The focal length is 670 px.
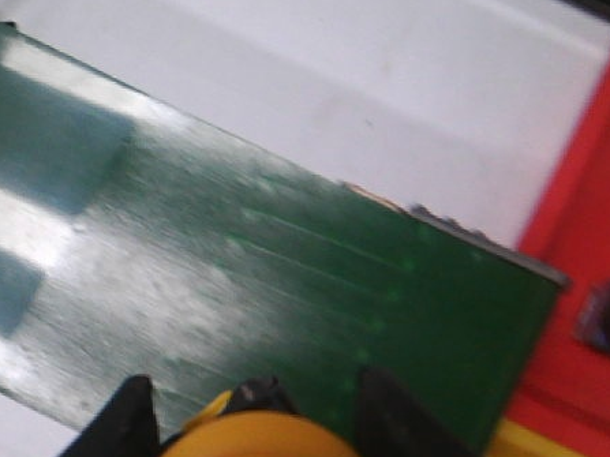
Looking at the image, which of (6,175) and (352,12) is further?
(352,12)

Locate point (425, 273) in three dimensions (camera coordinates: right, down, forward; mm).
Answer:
(52, 20, 297)

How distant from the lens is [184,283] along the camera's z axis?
290 millimetres

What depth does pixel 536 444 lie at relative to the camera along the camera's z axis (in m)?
0.326

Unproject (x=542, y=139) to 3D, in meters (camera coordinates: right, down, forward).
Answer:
(0.131, -0.049, 0.388)

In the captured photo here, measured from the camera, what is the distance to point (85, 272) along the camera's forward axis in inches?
11.32

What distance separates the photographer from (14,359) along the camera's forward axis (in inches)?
11.00

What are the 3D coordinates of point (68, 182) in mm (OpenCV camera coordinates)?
(-105, -21, 294)

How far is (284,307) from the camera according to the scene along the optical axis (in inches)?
11.46

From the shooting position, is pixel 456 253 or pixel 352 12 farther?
pixel 352 12

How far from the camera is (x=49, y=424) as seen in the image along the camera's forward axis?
1.120 ft

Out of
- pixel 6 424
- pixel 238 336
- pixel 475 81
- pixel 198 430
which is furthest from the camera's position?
pixel 475 81

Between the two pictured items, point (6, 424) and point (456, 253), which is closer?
point (456, 253)

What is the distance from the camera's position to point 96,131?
298mm

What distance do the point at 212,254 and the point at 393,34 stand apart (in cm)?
18.4

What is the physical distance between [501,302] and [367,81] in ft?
0.508

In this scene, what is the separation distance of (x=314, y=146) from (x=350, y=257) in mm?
101

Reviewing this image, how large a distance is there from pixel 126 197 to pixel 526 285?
179 millimetres

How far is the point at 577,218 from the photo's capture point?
1.237ft

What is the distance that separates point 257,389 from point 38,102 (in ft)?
0.782

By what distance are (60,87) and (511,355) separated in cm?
23.1

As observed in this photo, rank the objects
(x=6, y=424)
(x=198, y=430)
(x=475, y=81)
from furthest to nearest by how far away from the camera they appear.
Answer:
(x=475, y=81) > (x=6, y=424) > (x=198, y=430)

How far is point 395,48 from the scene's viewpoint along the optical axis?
39.3 centimetres
